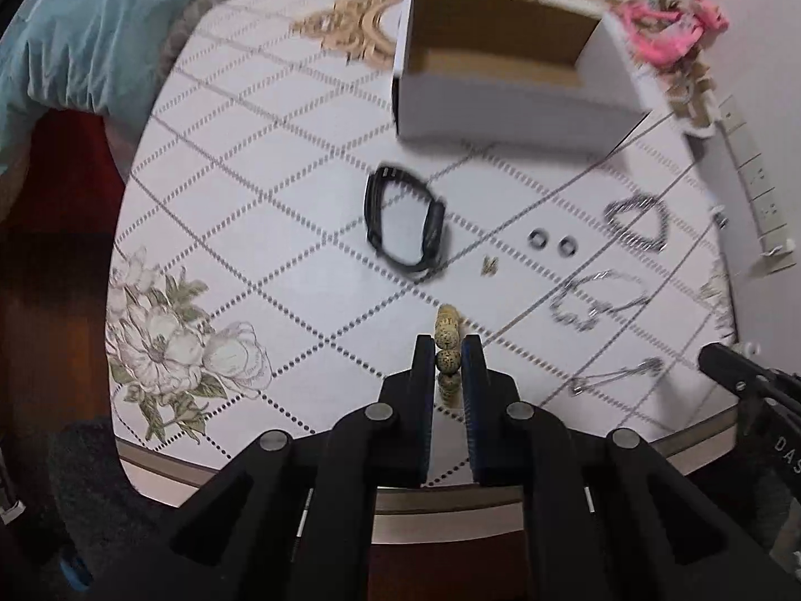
The black rubber-strapped smartwatch @ <388, 174> measures 6cm across.
Measured in 3D, the distance from the black rubber-strapped smartwatch @ <388, 174> to the box @ <484, 68> is 16cm.
The camera is separated from the black rubber-strapped smartwatch @ <388, 174> by 26cm.
In this image, the depth of the box @ <484, 68> is roughly 31cm.
